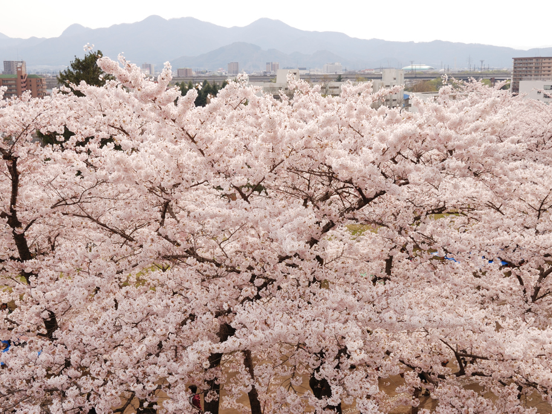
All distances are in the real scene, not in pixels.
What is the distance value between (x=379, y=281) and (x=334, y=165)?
2.64 metres

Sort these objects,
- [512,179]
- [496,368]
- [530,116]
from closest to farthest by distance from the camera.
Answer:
[496,368] → [512,179] → [530,116]

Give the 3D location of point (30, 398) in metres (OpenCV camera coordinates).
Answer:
(-3.10, 2.42, 4.89)

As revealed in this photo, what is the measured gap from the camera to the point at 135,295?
6211 mm

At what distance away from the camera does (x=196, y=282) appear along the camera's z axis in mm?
5822

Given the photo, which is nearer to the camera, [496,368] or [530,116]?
[496,368]

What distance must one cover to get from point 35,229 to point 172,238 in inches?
150

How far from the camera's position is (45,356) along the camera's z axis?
4.90m

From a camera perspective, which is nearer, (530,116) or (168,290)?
(168,290)

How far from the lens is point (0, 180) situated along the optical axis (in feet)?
25.9

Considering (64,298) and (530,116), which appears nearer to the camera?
(64,298)

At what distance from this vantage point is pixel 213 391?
646 cm

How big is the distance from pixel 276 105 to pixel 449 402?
6.83 m

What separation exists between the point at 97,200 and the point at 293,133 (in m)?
4.52

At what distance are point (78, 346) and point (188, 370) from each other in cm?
159

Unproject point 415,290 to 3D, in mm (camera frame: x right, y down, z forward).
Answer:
(2689, 1606, 7499)

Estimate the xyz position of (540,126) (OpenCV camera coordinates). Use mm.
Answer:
(11705, -3563, 17282)

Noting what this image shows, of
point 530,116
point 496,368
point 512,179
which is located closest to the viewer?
point 496,368

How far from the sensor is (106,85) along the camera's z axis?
31.4 feet

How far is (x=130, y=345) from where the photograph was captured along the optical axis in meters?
5.18

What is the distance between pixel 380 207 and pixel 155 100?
4566mm

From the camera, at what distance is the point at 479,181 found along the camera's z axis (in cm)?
784

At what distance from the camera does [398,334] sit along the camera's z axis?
6.80m
